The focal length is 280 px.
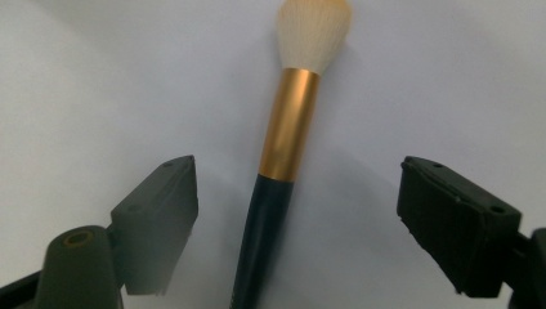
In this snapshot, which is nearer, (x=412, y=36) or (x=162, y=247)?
(x=162, y=247)

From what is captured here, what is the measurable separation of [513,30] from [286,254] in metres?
0.150

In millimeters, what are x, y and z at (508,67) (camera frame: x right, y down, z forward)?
(111, -41, 131)

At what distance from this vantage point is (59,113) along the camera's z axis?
0.430 feet

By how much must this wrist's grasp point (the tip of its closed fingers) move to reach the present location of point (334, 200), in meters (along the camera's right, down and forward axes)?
(0.021, 0.016, 0.021)

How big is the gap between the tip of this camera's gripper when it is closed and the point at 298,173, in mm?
9

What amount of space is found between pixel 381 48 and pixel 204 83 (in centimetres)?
8.4

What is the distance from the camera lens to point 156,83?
0.130m

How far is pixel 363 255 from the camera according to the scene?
135mm

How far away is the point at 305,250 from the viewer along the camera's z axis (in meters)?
0.135

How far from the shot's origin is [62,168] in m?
0.132

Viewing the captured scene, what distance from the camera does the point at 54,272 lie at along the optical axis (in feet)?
0.166

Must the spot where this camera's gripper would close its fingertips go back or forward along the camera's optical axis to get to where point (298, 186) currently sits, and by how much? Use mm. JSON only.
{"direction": "forward", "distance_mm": 21}

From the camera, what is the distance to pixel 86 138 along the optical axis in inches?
5.18

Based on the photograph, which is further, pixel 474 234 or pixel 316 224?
pixel 316 224

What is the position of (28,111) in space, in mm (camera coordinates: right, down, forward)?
(-115, -20, 131)

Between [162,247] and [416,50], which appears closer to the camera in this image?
[162,247]

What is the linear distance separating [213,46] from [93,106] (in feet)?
0.207

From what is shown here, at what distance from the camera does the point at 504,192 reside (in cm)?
13.4

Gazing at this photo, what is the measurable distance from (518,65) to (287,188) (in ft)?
0.404

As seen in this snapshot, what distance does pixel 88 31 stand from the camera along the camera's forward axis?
129mm

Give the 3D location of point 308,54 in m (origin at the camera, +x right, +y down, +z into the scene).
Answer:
(0.014, -0.038, 0.107)

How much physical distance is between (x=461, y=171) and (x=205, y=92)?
0.128 metres

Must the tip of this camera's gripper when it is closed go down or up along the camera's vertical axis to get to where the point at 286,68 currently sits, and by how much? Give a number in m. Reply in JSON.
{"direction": "up", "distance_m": 0.041}
